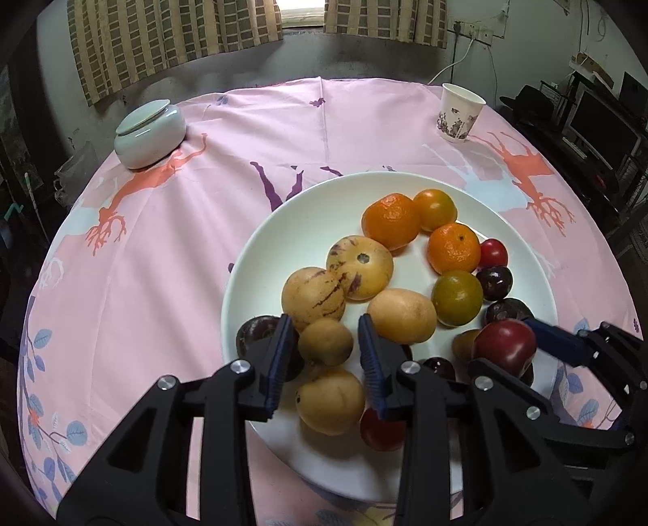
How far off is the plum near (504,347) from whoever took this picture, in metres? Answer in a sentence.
The distance from the camera to the plum near (504,347) is 0.101 m.
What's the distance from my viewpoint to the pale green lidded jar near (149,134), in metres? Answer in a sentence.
In this image, the depth of the pale green lidded jar near (149,134) is roughly 0.279 m.
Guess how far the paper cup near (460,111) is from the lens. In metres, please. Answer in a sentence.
The picture puts the paper cup near (460,111) at a depth of 0.278 m.
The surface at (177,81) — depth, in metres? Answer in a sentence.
Measured from the camera, the surface at (177,81) is 0.709 m away.
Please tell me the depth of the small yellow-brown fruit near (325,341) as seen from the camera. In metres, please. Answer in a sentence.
The distance from the camera to the small yellow-brown fruit near (325,341) comes out to 0.112 m.
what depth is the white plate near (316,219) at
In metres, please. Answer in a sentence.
Measured from the camera, the white plate near (316,219) is 0.203 m away.
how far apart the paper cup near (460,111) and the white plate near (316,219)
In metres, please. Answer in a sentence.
The paper cup near (460,111) and the white plate near (316,219) are 0.283 m apart.
